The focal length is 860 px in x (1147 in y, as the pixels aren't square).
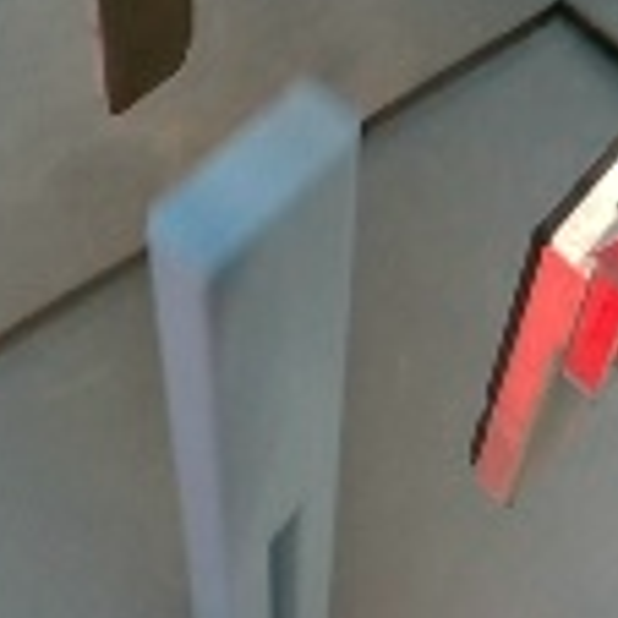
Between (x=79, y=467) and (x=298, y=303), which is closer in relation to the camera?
(x=298, y=303)

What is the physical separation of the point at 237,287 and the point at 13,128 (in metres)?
0.211

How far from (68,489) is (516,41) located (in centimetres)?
27.7

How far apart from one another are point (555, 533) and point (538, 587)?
18 millimetres

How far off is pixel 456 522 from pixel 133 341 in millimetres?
132

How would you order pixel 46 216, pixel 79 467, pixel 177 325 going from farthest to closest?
1. pixel 46 216
2. pixel 79 467
3. pixel 177 325

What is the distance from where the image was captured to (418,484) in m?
0.299

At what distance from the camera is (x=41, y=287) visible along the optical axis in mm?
328

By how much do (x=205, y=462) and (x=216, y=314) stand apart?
0.032m

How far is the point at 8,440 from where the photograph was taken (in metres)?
0.303

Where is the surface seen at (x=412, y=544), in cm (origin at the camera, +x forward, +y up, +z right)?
(28.6, -5.9, 3.5)

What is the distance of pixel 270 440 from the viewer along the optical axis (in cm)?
17.7

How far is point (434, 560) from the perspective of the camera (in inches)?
11.14

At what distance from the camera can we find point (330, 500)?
0.217 metres

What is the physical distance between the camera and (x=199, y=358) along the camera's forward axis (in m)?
0.149

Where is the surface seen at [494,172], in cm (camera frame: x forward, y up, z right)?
(38.6, 4.4, 8.1)

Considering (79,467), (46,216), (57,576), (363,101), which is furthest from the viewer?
(363,101)

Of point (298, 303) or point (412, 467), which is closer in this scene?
point (298, 303)

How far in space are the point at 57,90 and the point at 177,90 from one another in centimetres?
4.9

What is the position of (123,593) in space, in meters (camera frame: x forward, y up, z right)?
(0.273, -0.070, -0.061)

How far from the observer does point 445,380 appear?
0.324 meters

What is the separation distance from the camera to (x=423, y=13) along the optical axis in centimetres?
41.0

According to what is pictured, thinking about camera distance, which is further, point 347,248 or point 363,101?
point 363,101
